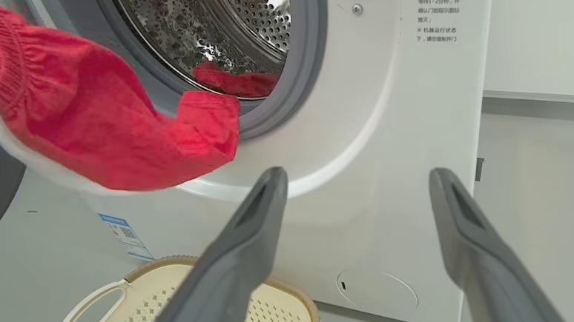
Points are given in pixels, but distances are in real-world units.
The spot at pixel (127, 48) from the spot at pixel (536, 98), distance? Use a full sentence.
The spot at pixel (127, 48) and the spot at pixel (536, 98) sit about 830 millimeters from each other.

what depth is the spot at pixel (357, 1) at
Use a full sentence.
The distance between the camera and the spot at pixel (357, 1) comes out to 259 millimeters.

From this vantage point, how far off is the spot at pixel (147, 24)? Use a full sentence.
The spot at pixel (147, 24) sits 512 millimeters from the camera.

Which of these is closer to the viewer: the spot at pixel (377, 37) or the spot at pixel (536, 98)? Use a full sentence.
Looking at the spot at pixel (377, 37) and the spot at pixel (536, 98), what sits nearer the lens is the spot at pixel (377, 37).

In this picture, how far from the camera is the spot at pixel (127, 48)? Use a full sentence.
From where the picture was taken, the spot at pixel (127, 48) is about 463 millimeters away.

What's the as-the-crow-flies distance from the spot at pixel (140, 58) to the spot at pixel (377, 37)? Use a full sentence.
The actual distance between the spot at pixel (140, 58) and the spot at pixel (377, 37) is close to 320 millimeters.

